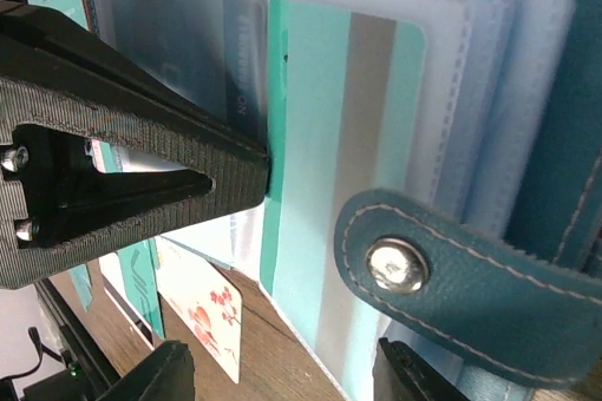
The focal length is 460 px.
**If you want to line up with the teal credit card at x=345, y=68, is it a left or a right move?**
Right.

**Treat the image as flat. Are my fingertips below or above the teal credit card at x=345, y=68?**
In the image, the fingertips are below the teal credit card at x=345, y=68.

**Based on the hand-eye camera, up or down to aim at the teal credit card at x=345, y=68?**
Up, in the image.

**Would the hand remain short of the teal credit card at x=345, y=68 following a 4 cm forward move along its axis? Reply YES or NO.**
NO

